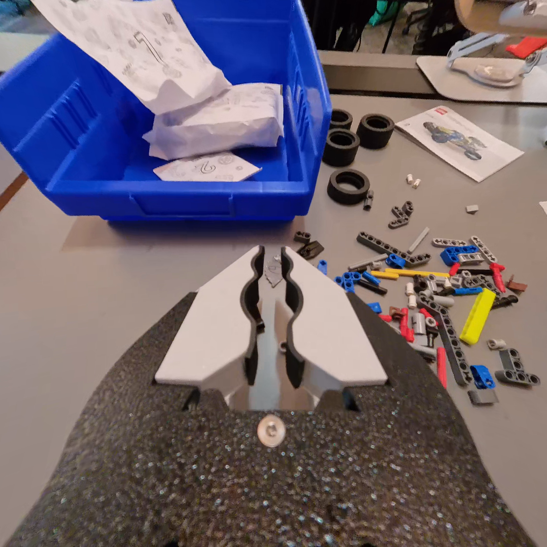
For point [28, 18] versus point [18, 100], closer to the camera is point [18, 100].
Measured in 3D, the distance from point [425, 28] to point [49, 539] is 85.9 inches.
The picture puts point [49, 539] at a depth of 1.5 inches.
The direct distance between point [28, 18] and point [398, 199] works out to 174.9 inches.
